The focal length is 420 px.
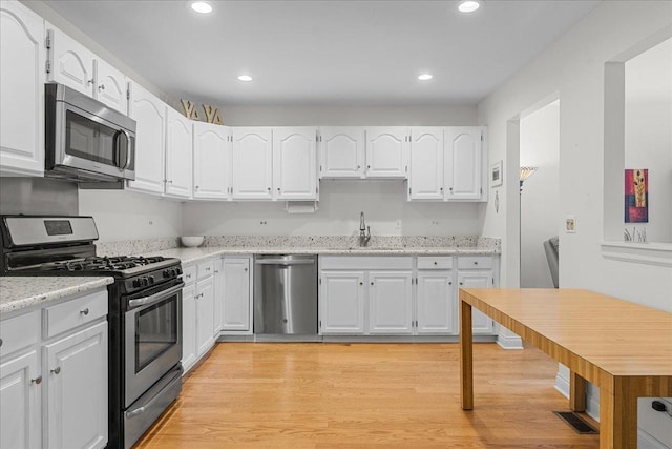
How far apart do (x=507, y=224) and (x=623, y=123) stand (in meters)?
1.62

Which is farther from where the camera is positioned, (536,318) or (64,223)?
(64,223)

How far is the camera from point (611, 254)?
248 cm

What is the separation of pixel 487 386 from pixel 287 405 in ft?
4.86

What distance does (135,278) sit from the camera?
2205 mm

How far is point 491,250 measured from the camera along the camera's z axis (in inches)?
165

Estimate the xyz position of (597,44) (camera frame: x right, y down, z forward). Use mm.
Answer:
(1642, -1126, 2615)

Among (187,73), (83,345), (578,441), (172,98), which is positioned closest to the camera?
(83,345)

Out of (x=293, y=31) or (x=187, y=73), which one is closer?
(x=293, y=31)

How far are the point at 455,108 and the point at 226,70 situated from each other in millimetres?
2631

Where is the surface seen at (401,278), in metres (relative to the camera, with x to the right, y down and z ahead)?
(0.66, 0.54, 4.20)

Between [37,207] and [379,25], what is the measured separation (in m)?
2.44

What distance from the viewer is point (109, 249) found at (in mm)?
3211

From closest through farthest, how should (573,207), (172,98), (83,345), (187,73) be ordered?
1. (83,345)
2. (573,207)
3. (187,73)
4. (172,98)

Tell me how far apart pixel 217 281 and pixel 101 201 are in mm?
1297

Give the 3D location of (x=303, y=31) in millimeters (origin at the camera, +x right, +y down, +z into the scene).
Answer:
(-223, -1348, 2910)

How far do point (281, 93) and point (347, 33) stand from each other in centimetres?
151

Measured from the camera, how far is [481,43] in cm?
313

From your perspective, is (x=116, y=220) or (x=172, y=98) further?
(x=172, y=98)

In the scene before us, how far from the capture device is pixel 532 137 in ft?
18.4

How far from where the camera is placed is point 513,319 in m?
1.86

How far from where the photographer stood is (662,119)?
385cm

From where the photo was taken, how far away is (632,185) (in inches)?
157
